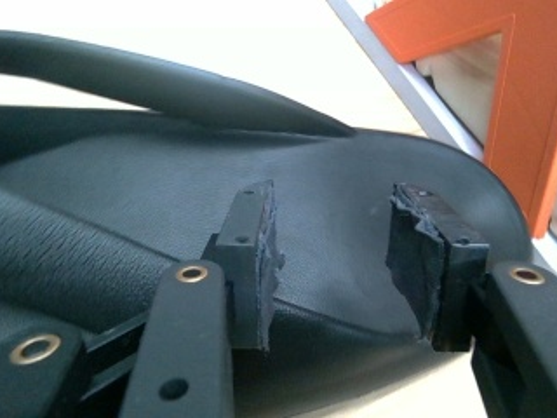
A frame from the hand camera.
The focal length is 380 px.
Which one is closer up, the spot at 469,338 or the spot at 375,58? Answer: The spot at 469,338
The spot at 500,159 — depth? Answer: 0.159 metres
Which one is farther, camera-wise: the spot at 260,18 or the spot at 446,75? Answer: The spot at 260,18
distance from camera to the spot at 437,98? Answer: 0.189 metres
